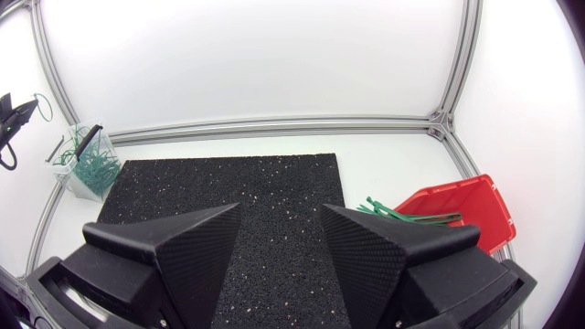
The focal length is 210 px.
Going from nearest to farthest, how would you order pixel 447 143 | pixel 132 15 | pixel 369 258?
pixel 369 258, pixel 132 15, pixel 447 143

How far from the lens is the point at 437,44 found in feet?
1.207

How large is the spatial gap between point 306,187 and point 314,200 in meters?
0.034

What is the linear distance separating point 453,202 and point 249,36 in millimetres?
541

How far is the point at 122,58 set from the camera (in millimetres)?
406

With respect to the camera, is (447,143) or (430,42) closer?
(430,42)

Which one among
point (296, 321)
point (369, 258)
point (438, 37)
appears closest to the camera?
point (369, 258)

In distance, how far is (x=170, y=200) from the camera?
1.319 feet

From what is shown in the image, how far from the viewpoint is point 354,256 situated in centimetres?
7.2

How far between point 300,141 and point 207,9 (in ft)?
1.286

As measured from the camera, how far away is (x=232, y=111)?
21.72 inches

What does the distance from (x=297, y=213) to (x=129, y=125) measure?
637 mm

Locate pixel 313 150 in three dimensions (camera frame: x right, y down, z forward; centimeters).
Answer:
(7.1, -1.0, 50.2)

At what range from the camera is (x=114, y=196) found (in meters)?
0.410

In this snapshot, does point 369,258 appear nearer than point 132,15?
Yes

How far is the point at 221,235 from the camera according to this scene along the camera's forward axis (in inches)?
3.30

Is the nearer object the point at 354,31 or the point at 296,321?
the point at 296,321

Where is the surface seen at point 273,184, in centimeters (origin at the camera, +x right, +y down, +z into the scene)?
(-2.1, 6.1, 42.3)

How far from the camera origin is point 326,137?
1.751 feet

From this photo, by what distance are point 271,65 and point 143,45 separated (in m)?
0.345

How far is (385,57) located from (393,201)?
33.7 cm

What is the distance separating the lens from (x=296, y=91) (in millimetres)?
508

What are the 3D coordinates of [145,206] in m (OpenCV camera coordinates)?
(-0.316, 0.121, 0.390)
